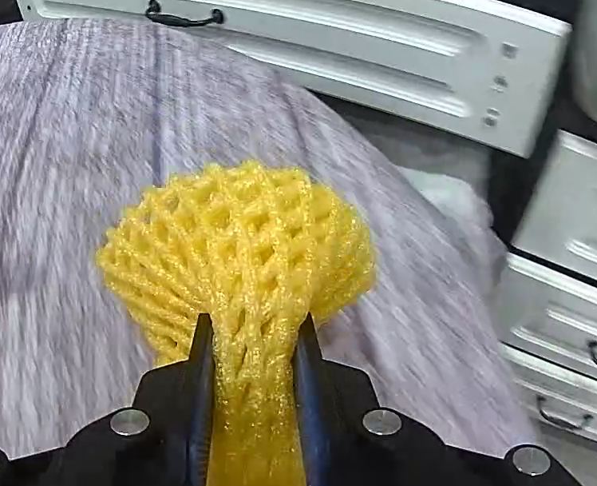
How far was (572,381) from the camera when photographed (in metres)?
0.631

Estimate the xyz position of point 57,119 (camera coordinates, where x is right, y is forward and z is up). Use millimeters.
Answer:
(-159, 289, 80)

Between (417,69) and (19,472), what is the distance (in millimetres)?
453

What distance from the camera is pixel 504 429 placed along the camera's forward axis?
0.539 ft

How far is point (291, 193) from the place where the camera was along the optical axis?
0.152 meters

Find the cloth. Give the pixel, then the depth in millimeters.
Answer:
[15, 172], 258 millimeters

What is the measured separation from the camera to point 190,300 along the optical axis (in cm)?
13.5

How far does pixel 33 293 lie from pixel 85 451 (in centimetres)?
16.4

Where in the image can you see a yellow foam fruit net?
(247, 234)

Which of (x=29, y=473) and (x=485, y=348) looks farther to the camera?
(x=485, y=348)

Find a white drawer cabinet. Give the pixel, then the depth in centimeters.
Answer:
(293,13), 45.8 centimeters

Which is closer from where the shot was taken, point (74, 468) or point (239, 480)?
point (74, 468)

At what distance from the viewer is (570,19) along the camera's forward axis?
1.109 ft

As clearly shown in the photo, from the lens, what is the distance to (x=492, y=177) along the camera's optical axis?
0.512 metres

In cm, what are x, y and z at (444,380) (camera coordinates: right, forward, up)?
(5.7, 17.9, -5.3)

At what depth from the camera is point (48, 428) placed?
16.6 cm

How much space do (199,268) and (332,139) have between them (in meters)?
0.152

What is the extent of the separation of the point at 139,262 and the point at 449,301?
12.8cm

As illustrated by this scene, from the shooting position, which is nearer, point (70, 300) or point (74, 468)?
point (74, 468)

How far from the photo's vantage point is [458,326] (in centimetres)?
19.3
